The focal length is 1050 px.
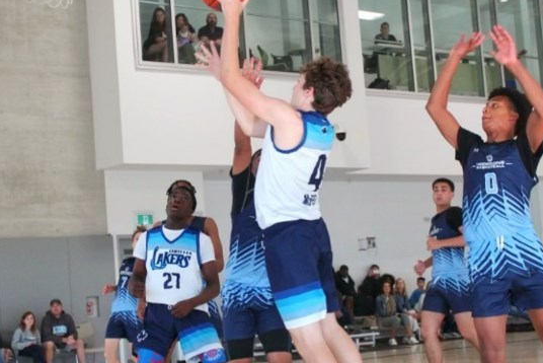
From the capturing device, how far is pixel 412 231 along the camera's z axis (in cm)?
2254

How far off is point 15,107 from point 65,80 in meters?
1.00

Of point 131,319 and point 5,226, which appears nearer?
point 131,319

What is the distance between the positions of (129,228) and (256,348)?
3.17 meters

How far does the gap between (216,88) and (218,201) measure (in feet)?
8.94

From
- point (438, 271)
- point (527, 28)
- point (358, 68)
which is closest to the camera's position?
point (438, 271)

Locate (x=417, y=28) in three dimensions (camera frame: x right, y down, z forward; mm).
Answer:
(2996, -3122, 21549)

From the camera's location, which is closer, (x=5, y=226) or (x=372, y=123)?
(x=5, y=226)

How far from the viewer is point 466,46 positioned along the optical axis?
550 centimetres

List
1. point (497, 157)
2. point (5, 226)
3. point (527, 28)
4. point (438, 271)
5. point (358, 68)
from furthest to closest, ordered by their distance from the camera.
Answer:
point (527, 28), point (358, 68), point (5, 226), point (438, 271), point (497, 157)

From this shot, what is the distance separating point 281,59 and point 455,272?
10.7 meters

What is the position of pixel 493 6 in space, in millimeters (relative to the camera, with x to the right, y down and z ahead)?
(4787, -3764, 22716)

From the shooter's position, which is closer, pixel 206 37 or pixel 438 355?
pixel 438 355

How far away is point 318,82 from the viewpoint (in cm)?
465

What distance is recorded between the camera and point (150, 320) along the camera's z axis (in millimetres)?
5975

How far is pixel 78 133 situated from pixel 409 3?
25.3 feet

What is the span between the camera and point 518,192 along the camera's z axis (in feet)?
17.2

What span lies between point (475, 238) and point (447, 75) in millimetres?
840

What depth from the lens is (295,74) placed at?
19041 millimetres

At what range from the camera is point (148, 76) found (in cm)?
1720

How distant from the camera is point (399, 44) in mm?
21127

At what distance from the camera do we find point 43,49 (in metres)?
17.5

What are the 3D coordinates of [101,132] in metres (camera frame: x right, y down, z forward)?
(-2.83, -0.82, 17.39)
